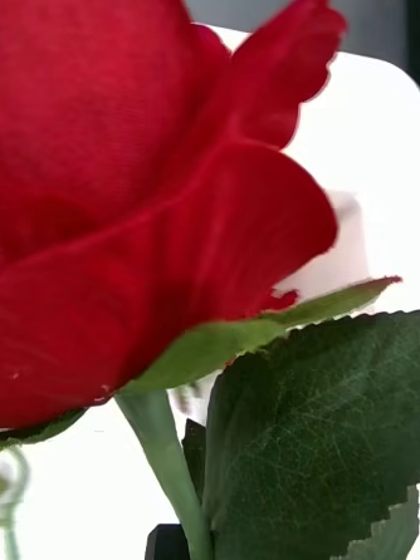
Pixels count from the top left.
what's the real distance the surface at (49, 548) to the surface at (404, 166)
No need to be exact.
Approx. 40 cm
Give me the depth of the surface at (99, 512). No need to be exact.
Approx. 29 cm
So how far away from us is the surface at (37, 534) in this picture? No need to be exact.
Approx. 27 cm
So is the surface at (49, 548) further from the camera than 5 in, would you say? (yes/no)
Yes
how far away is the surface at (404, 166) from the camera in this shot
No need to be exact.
Approx. 44 cm
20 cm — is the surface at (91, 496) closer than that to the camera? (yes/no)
No
